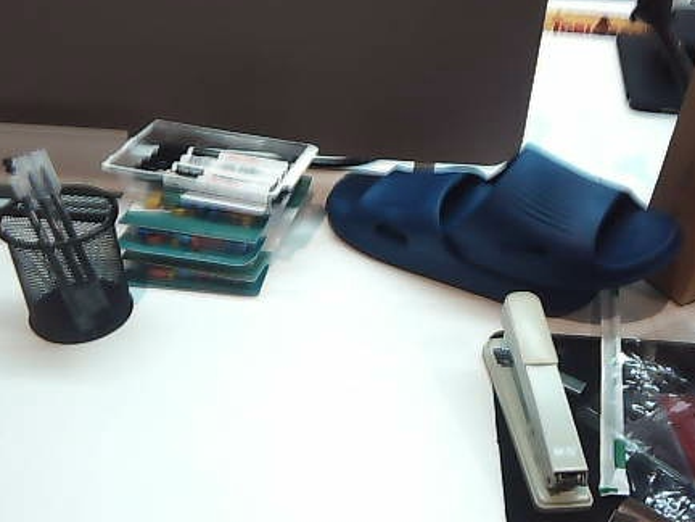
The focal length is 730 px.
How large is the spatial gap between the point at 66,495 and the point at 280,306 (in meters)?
0.235

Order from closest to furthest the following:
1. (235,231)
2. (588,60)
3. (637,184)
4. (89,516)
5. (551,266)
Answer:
1. (89,516)
2. (551,266)
3. (235,231)
4. (637,184)
5. (588,60)

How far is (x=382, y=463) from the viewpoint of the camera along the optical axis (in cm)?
50.0

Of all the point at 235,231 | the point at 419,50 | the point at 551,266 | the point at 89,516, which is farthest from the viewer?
the point at 419,50

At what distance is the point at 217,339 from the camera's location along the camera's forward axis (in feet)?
1.985

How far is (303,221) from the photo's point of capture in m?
0.758

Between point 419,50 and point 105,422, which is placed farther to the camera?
point 419,50

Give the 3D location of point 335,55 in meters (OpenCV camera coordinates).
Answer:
(-0.012, -0.209, 0.755)

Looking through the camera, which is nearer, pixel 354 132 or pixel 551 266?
pixel 551 266

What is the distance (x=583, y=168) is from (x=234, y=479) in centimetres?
57.3

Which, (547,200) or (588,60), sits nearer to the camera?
(547,200)

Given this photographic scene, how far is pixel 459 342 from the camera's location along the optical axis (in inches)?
23.84

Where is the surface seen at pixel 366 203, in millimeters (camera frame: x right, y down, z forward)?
(18, -55, 700)

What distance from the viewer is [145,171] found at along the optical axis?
2.222 ft

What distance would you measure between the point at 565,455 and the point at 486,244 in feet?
0.711

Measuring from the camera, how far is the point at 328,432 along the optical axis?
0.523m

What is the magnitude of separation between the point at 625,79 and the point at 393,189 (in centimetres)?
54.1

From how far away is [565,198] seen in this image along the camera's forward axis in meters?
0.606

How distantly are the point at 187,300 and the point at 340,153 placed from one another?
0.270m

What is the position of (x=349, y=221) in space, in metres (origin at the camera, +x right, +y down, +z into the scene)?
(0.002, -0.038, 0.714)

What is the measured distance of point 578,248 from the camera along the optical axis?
586mm

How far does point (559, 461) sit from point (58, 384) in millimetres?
370

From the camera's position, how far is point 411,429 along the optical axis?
20.69 inches
